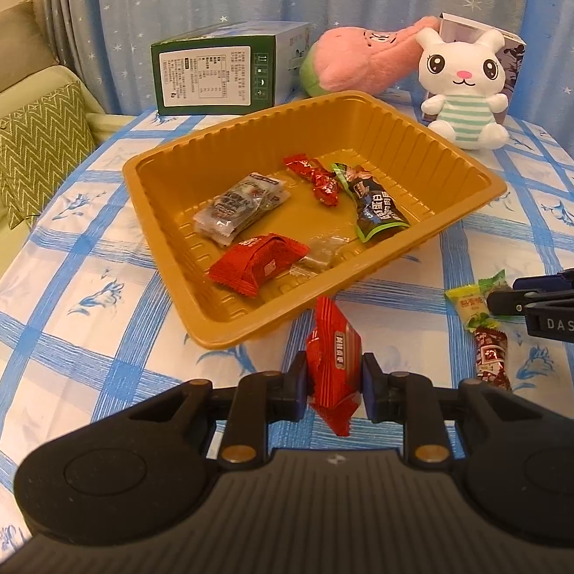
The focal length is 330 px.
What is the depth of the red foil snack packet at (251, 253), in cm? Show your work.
True size ≈ 3.5 cm
Endpoints: (241, 241), (271, 277)
Size in the image = √((271 - 241)² + (277 - 241)²) = 47 px
Distance = focal length × true size / size in the image = 330 × 3.5 / 47 = 24.6 cm
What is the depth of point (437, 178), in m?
0.301
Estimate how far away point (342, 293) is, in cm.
25.0
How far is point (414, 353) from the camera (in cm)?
22.2
